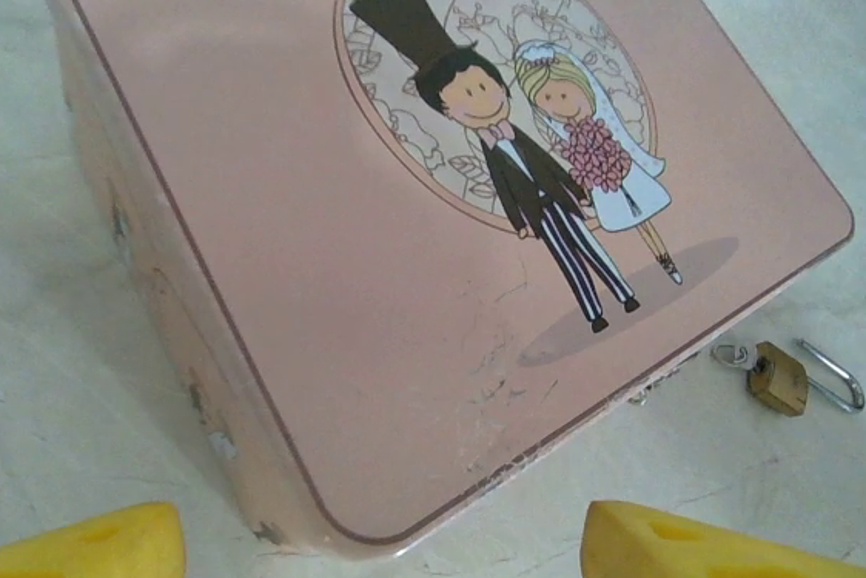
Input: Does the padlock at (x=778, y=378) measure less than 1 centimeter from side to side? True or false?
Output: false
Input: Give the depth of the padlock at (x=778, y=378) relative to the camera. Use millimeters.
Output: Maybe 293 millimeters.
